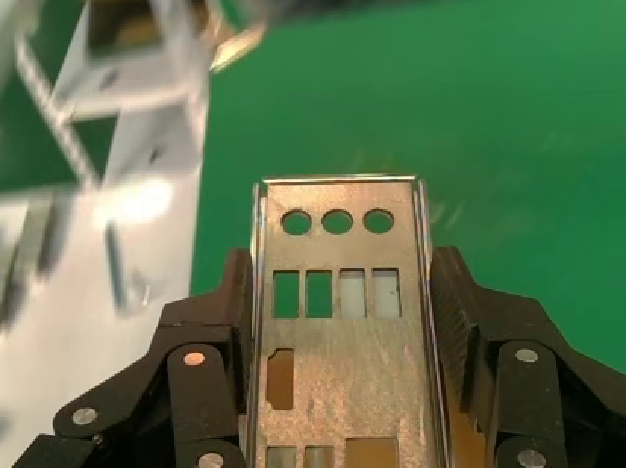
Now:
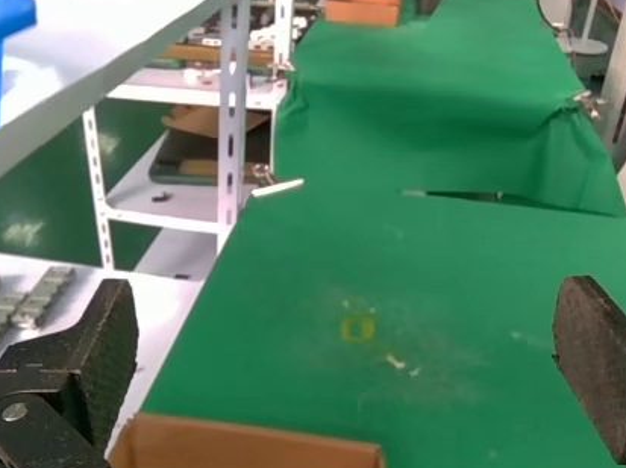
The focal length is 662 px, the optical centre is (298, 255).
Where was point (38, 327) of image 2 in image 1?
[45, 282]
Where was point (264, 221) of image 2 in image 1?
[239, 86]
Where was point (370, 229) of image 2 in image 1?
[356, 64]
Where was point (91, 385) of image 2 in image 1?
on the gripper
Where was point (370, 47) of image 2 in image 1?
out of view
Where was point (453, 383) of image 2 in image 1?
[503, 214]
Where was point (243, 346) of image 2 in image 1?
hidden
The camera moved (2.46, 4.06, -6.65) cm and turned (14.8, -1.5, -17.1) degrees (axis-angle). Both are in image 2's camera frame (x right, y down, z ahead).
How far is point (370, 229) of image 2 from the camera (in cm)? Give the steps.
Match in image 1: (356, 64)
Lens distortion: small
With the camera's turn undone = (356, 64) rotated by (-14.8, 1.5, 17.1) degrees = (398, 264)
Shift in y = 264 - 229 = 35 px
Pixels from centre = 264 - 255 = 9 px
Depth = (focal length * move down - pixels from centre * move ahead) / shift = (662 * 4.06 - 9 * (-6.65)) / 35 = (2687.72 - (-59.85)) / 35 = 2747.57 / 35 = 78.5 cm
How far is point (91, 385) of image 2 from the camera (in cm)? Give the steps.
Match in image 1: it moves with the camera, so can't triangulate
Estimated depth ≈ 12.4 cm
